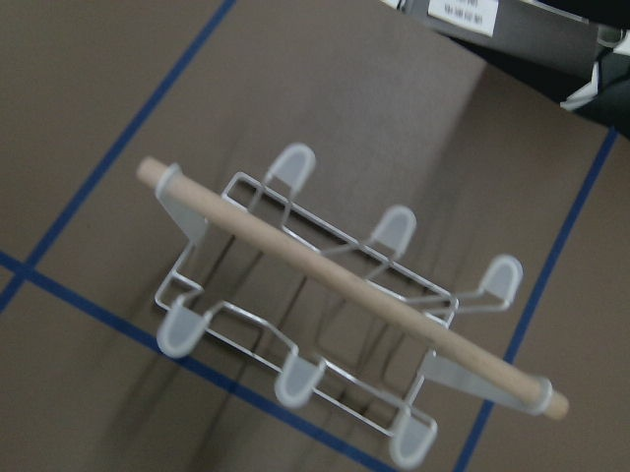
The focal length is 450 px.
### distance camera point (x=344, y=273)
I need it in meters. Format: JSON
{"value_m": 0.231}

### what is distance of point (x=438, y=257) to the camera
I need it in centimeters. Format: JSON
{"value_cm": 42.6}

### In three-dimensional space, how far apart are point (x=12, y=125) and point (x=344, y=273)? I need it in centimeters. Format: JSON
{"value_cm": 32.7}

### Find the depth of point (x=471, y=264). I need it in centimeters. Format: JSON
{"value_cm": 43.0}

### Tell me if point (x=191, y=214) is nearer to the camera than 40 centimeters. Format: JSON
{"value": true}

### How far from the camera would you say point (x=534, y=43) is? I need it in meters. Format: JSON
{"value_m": 0.520}

